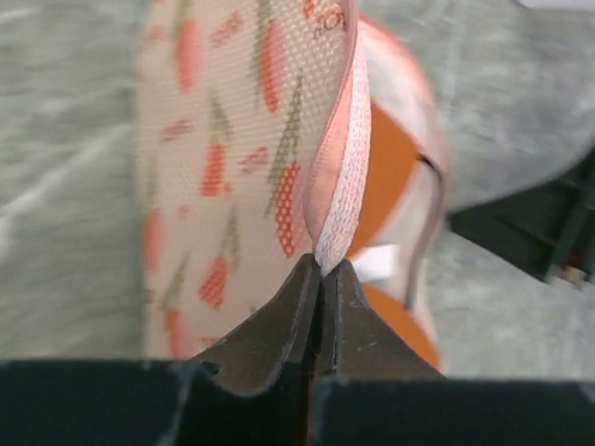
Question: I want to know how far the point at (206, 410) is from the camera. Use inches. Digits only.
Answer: 1.6

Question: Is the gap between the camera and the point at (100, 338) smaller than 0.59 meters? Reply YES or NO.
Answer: YES.

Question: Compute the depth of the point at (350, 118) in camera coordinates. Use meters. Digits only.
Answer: 0.134

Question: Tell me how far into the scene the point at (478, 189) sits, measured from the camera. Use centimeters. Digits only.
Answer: 43.0

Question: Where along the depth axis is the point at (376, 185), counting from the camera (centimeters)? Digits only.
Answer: 32.7

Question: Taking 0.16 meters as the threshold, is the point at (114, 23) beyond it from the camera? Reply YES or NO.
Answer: YES.

